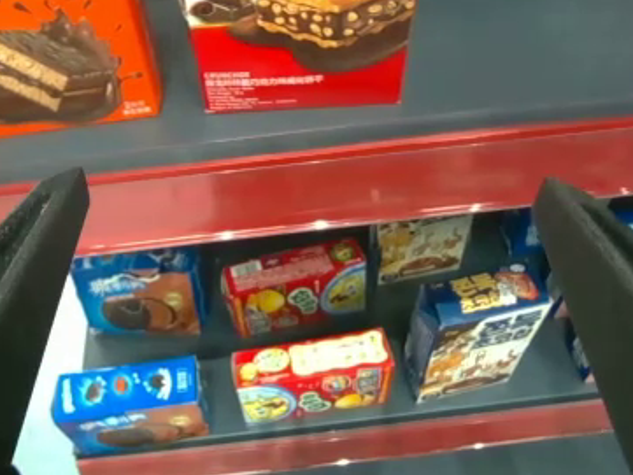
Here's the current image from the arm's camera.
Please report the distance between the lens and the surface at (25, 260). 94 mm.
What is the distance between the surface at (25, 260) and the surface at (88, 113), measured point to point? 168 mm.
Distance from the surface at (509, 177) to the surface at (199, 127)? 139 mm.
